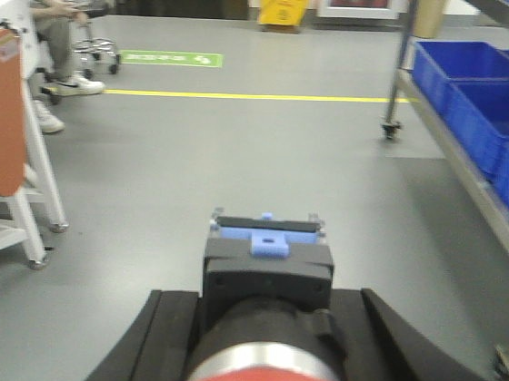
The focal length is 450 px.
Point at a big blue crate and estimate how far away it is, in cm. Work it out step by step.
Position in the image: (474, 58)
Edges: (417, 84), (498, 50)
Apparent size = √((498 − 417)² + (84 − 50)²) = 88 px
True size ≈ 37.7 cm
Distance = focal length × true size ÷ apparent size = 450 × 37.7 ÷ 88 = 192.8 cm
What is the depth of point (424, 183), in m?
2.125
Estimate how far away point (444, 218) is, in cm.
191.4
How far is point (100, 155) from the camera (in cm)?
221.4
